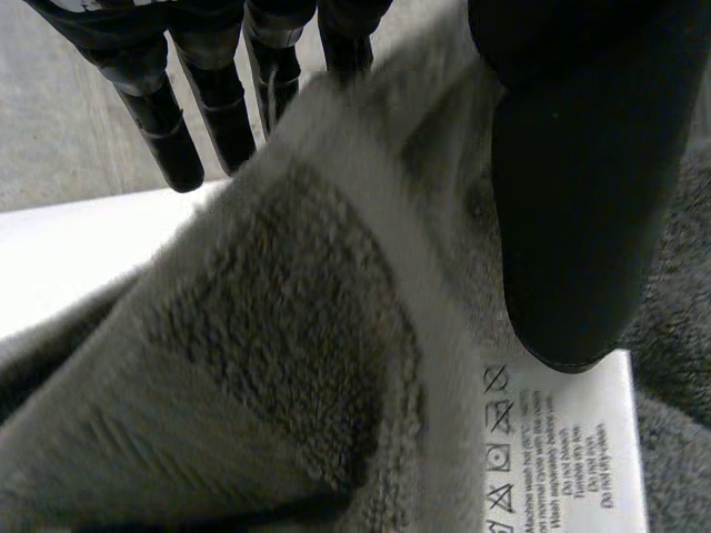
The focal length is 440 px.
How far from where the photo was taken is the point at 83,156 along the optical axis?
581 mm

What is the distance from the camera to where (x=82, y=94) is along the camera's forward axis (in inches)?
22.01

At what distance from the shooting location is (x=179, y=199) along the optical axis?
1.971ft

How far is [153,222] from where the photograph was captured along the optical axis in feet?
1.690

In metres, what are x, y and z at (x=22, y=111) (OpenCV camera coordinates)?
(-0.410, -0.195, 0.531)

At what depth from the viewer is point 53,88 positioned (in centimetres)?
54.0

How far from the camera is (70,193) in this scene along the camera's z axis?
586 millimetres

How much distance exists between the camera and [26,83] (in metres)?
0.525

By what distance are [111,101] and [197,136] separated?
118 millimetres

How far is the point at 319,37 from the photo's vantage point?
2.324ft

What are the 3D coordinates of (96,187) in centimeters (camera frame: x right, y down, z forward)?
(-36.2, -11.6, 60.1)

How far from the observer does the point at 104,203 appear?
1.922 feet

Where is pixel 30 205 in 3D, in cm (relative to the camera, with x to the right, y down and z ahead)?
(-42.6, -8.4, 56.4)
